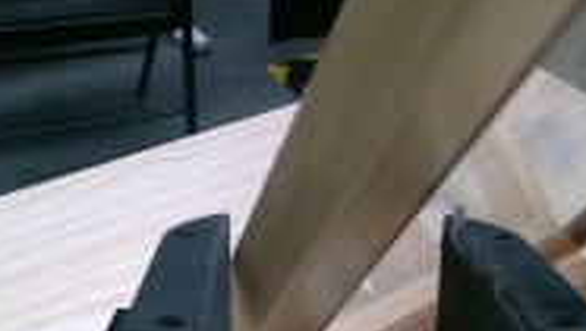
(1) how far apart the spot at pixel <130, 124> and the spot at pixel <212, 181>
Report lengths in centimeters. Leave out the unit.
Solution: 121
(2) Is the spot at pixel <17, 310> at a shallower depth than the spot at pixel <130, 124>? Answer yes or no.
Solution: yes
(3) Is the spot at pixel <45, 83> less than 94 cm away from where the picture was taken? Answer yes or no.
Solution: no
